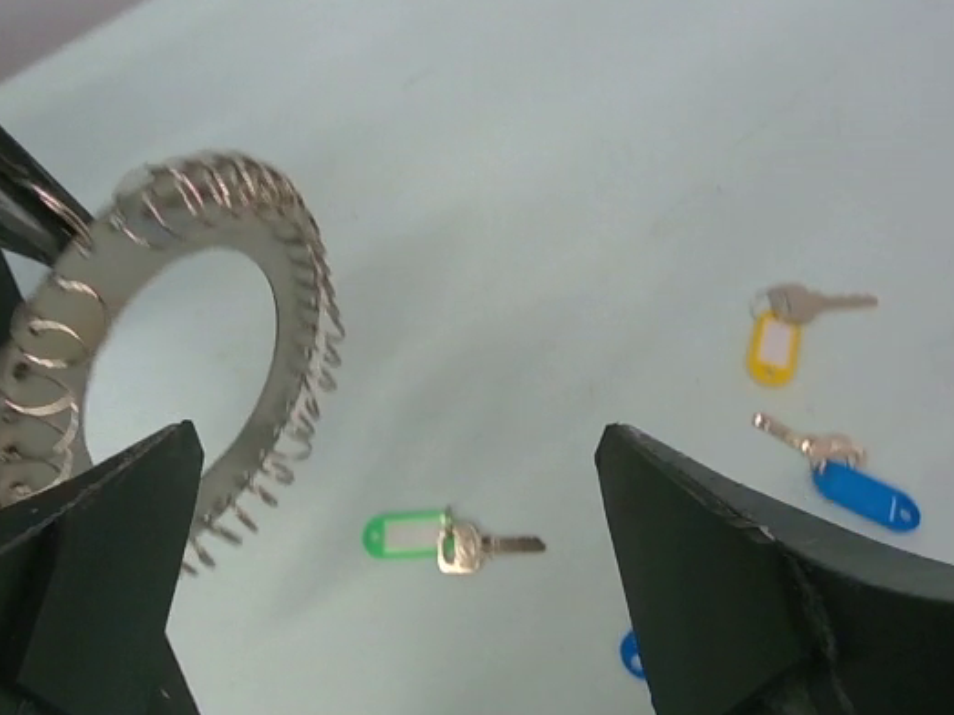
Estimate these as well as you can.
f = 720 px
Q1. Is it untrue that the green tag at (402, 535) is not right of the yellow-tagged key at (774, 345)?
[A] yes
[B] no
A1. [B] no

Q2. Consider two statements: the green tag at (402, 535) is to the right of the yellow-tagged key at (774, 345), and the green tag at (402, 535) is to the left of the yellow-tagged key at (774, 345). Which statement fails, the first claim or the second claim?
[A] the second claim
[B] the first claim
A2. [B] the first claim

